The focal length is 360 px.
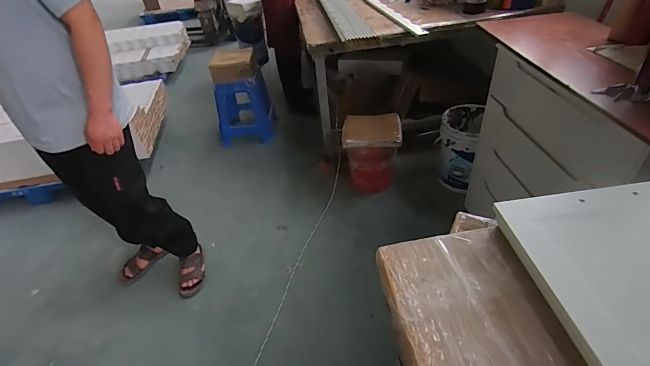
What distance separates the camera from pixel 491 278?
585 millimetres

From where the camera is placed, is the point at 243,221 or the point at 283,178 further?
the point at 283,178

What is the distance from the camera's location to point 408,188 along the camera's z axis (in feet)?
6.504

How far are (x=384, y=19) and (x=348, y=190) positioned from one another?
2.902ft

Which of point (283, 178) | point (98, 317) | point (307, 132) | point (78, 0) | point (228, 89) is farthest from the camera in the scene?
point (307, 132)

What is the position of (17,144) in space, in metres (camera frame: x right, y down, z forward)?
(-1.792, -0.227, 2.097)

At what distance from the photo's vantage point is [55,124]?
3.617ft

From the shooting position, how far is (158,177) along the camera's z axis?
7.219ft

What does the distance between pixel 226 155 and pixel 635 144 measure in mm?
2050

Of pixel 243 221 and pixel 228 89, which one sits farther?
pixel 228 89

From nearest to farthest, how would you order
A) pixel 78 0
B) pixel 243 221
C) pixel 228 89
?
1. pixel 78 0
2. pixel 243 221
3. pixel 228 89

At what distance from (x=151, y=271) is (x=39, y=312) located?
1.574 feet

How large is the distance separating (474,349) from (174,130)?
8.664 feet

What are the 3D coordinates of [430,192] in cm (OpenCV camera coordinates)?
(56.1, 5.2, 191.8)

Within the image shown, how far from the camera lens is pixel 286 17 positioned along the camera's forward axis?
2.344 m

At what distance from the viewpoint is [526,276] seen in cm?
58.5

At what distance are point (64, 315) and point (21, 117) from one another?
91.9cm

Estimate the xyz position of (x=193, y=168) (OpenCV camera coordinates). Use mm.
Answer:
(-828, -89, 2259)

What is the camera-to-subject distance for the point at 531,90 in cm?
120.3

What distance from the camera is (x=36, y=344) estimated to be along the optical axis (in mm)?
1453

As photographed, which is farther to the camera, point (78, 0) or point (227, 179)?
point (227, 179)

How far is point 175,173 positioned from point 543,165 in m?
1.948

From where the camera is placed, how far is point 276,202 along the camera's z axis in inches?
76.40
